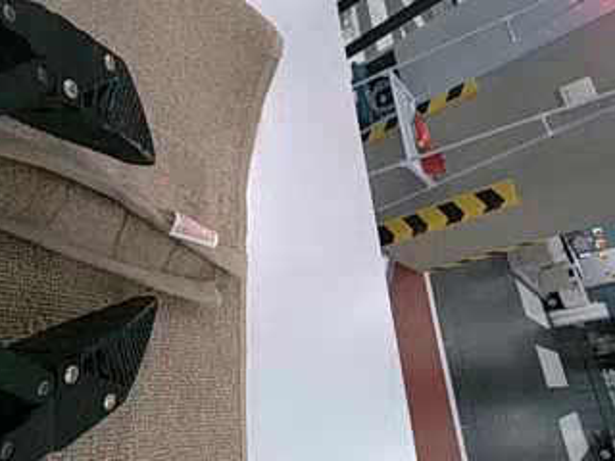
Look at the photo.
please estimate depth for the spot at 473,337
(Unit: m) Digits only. 3.60
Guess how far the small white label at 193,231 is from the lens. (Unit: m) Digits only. 0.22
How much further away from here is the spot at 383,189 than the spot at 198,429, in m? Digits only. 2.07
